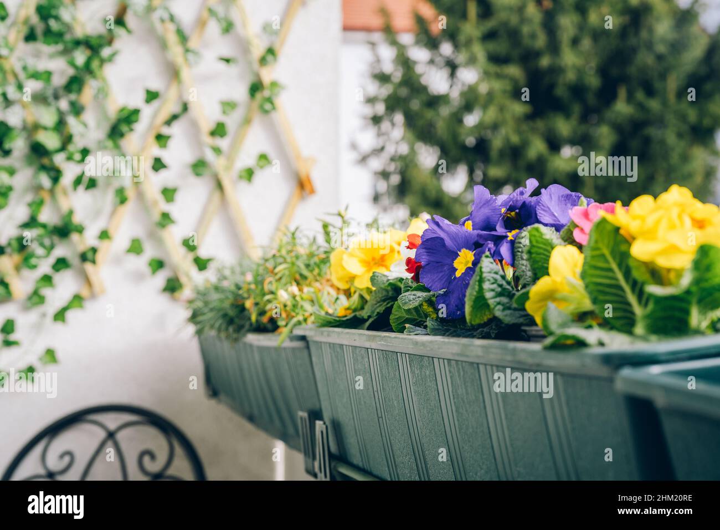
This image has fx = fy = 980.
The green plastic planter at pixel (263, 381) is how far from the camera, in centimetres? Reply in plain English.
Measured from the camera, the green plastic planter at pixel (263, 381) is 142.1cm away.
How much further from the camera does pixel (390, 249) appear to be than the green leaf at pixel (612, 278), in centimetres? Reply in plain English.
From the camera, pixel (390, 249) is more distant than the green leaf at pixel (612, 278) by 33.3cm.
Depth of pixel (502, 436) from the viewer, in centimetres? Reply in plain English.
The range from the camera to pixel (502, 436) is 81.1cm.
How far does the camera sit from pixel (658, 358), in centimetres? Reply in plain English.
From the lens, pixel (658, 358) is about 70.4cm away.
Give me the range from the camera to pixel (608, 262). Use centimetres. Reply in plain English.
Seen from the camera, pixel (608, 262) lies at a depth of 77.1cm.
